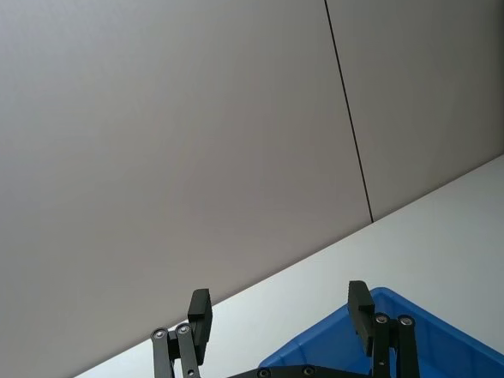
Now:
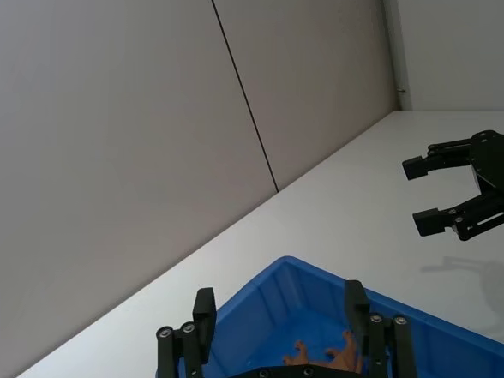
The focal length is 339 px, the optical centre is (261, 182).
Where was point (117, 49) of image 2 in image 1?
[247, 82]
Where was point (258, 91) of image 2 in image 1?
[365, 123]
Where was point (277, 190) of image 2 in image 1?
[372, 220]
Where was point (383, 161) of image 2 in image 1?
[492, 205]
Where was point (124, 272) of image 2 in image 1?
[227, 274]
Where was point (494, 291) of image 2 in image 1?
out of view
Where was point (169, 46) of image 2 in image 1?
[290, 80]
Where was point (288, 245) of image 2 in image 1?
[380, 276]
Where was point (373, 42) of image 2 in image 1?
[492, 79]
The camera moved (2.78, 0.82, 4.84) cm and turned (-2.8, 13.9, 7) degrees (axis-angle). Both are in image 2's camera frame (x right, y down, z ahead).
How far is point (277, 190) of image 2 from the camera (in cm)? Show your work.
In image 1: (372, 220)
Lens distortion: small
Corrected for the turn = (372, 220) rotated by (2.8, -13.9, -7) degrees = (289, 194)
Disparity in x = 289 - 277 = 12 px
Pixels from centre = 289 - 261 = 28 px
Depth = (focal length * move right - pixels from centre * move ahead) / disparity = (339 * 2.78 - 28 * 4.84) / 12 = (942.42 - 135.52) / 12 = 806.9 / 12 = 67.2 cm
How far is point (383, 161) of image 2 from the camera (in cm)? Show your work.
In image 1: (492, 205)
Lens distortion: small
Corrected for the turn = (492, 205) rotated by (2.8, -13.9, -7) degrees = (387, 166)
Disparity in y = 166 - 161 = 5 px, too small to triangulate
Estimated depth ~ 65.2 cm
